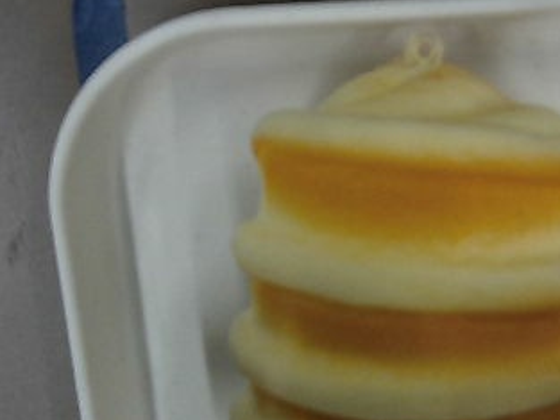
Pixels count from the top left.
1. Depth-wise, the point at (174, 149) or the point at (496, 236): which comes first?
the point at (496, 236)
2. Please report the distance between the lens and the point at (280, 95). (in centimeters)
14.9 centimeters
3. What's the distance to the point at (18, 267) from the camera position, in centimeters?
16.6 centimeters
